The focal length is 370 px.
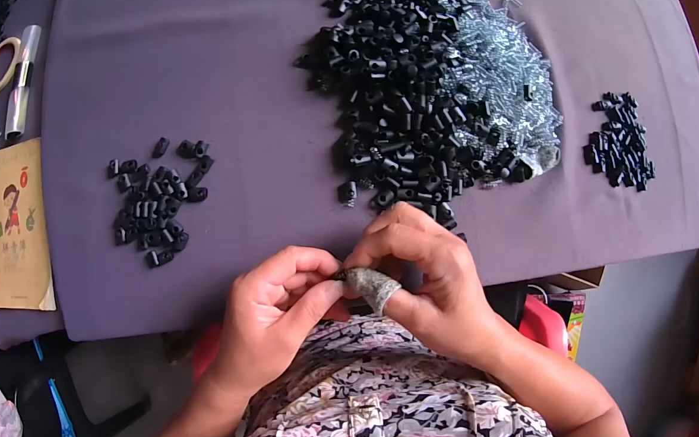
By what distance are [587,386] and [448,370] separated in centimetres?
14.8

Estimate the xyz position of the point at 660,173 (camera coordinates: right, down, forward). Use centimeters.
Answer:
(38.3, -7.9, 33.0)

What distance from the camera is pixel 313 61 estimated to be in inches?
12.01

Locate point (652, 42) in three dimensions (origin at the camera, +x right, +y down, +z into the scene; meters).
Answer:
(0.415, -0.278, 0.334)

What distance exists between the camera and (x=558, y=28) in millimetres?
323

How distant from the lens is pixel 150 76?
30.1 cm

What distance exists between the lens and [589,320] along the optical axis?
1.011 m

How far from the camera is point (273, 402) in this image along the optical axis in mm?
315

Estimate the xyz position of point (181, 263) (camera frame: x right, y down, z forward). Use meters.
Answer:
(-0.150, 0.035, 0.301)

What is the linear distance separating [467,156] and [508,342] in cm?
15.7

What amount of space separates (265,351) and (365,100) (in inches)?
8.37

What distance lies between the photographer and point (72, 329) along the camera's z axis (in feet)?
0.964

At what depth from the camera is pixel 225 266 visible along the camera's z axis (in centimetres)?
30.5

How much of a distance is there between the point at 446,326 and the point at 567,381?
155 mm

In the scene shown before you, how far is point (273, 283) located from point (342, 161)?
0.396 feet

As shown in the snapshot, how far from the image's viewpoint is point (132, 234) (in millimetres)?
297

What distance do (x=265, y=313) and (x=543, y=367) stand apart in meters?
0.232

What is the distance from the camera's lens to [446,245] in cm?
23.0
